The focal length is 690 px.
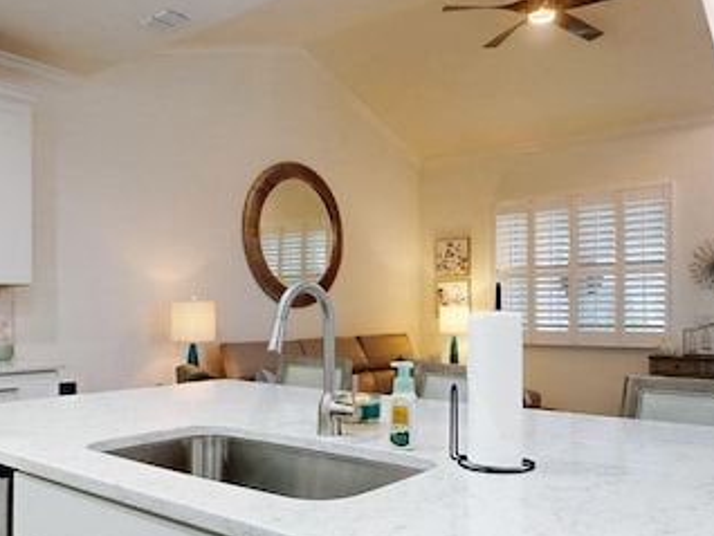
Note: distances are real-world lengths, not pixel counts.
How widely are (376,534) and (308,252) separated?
17.4 ft

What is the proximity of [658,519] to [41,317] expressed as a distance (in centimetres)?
397

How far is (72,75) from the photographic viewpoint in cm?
447

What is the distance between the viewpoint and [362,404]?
1748 millimetres

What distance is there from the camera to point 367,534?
89 cm

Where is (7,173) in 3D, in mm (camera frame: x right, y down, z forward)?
(-1864, -487, 3750)

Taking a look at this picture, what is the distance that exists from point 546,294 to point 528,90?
1.87 m

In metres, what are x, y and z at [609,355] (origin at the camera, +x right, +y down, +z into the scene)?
(2.29, 0.82, 6.26)

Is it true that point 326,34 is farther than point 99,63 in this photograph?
Yes

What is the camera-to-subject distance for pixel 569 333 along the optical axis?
255 inches

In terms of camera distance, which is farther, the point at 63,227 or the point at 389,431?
the point at 63,227

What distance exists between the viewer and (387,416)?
5.84 feet

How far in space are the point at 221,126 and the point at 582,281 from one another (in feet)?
11.5

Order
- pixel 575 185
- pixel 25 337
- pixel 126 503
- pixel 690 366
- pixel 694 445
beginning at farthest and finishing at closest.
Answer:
pixel 575 185
pixel 690 366
pixel 25 337
pixel 694 445
pixel 126 503

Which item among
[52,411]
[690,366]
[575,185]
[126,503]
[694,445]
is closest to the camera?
[126,503]

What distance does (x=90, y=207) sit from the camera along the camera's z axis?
14.8ft

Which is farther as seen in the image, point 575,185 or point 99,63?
point 575,185

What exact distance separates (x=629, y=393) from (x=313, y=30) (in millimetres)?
4502

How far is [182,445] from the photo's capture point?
5.78 feet

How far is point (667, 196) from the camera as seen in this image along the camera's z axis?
240 inches

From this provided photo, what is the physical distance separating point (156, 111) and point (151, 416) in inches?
141

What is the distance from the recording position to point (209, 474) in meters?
1.78

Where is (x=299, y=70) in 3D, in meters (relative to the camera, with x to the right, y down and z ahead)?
(-0.51, -1.71, 6.31)
